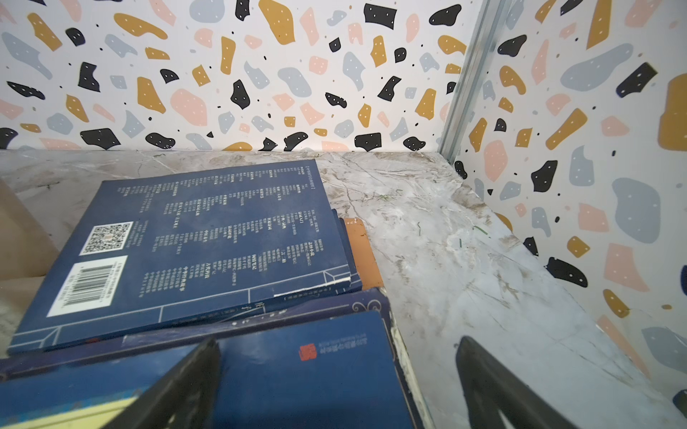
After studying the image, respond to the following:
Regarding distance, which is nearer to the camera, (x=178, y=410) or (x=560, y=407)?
(x=178, y=410)

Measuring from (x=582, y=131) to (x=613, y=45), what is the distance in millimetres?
81

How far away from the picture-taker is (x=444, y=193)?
368 millimetres

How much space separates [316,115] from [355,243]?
30.1cm

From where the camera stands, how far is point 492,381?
0.074 metres

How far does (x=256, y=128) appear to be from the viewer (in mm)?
458

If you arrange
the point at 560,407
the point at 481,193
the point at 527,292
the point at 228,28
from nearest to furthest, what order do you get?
the point at 560,407, the point at 527,292, the point at 228,28, the point at 481,193

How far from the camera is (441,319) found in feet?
0.698

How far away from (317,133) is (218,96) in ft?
0.598

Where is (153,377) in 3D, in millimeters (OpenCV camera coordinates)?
(-75, 62, 97)

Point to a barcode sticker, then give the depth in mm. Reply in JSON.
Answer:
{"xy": [87, 285], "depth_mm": 146}

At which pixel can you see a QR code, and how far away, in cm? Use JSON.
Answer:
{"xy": [107, 237], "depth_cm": 16.9}

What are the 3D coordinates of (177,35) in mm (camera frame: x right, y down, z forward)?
(-248, -254, 367)

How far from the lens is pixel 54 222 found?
27.7 centimetres

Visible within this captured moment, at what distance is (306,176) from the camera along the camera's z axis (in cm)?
22.3

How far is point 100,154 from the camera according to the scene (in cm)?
39.4

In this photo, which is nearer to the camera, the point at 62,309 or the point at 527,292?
the point at 62,309

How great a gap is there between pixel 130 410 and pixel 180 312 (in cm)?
9.1

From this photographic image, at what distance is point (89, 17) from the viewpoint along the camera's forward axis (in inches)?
13.52
